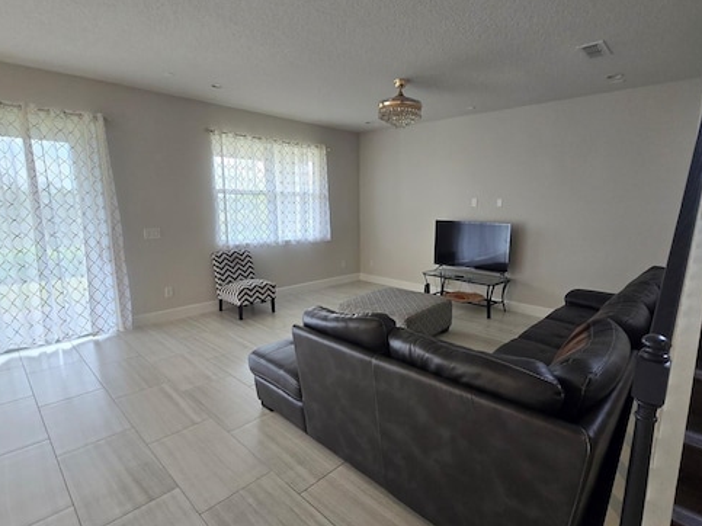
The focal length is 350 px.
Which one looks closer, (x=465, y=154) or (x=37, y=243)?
(x=37, y=243)

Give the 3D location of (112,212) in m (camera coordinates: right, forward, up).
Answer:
(-2.48, 4.00, 0.52)

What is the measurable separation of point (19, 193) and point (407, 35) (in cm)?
367

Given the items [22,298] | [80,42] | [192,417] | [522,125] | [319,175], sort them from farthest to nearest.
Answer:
[319,175], [522,125], [22,298], [80,42], [192,417]

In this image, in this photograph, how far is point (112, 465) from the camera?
79.7 inches

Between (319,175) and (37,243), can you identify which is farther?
(319,175)

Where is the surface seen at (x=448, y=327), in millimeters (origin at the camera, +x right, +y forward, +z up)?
(1130, 3895, -743)

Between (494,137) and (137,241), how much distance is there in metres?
4.57

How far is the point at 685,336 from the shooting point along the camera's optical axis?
4.38 feet

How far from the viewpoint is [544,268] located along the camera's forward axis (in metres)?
4.28

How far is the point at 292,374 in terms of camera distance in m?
2.18

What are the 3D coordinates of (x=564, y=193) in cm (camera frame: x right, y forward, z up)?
(259, 403, 82)

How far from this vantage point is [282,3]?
2248 millimetres

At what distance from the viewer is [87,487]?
1.88 metres

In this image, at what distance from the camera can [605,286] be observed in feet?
12.6

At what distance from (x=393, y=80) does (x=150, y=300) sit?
3.70 meters

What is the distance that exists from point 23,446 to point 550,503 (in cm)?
282

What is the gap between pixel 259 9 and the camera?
2.33 m

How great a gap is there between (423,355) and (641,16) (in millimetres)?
2642

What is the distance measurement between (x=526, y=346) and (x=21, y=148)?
4.62 metres

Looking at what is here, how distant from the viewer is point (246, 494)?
1.76 m

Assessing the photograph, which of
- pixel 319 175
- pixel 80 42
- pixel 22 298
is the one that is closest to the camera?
pixel 80 42

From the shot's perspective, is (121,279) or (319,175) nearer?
(121,279)
